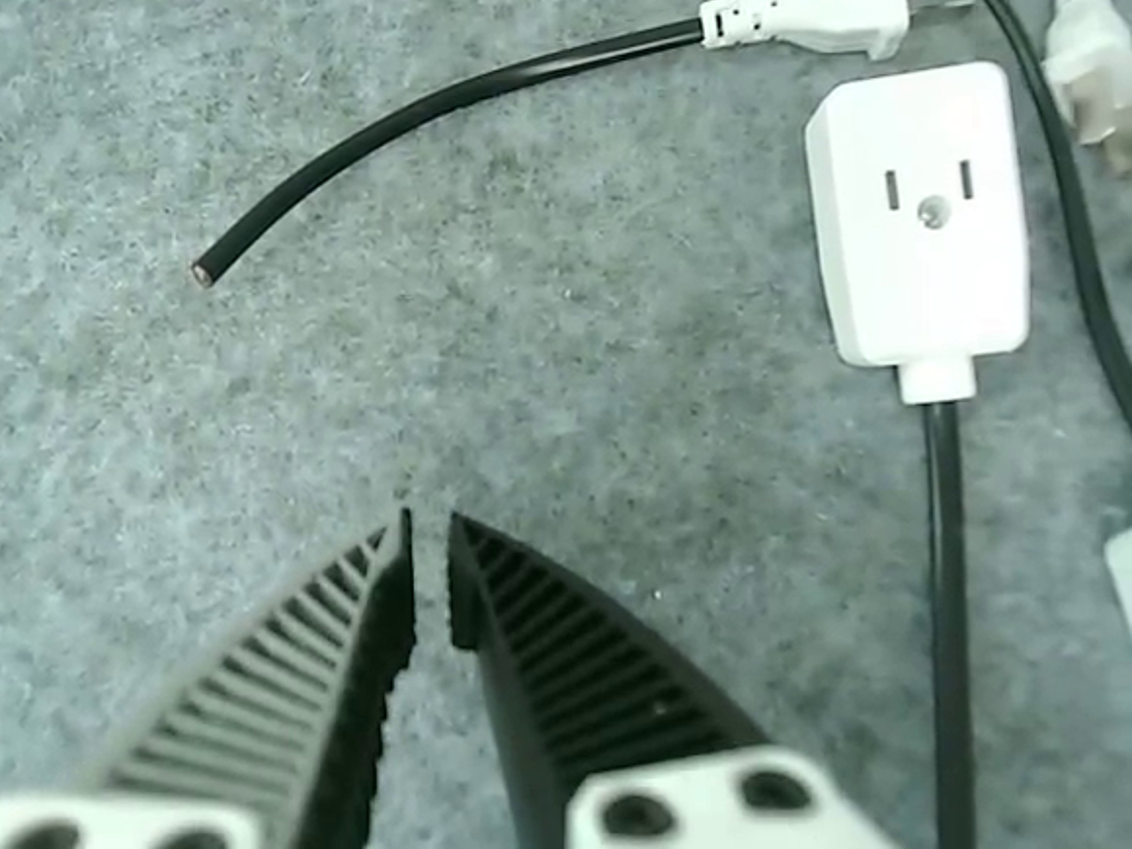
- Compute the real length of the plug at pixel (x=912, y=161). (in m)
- My estimate is 0.057 m.
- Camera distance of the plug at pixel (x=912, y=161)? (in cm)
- Close to 15.2 cm.
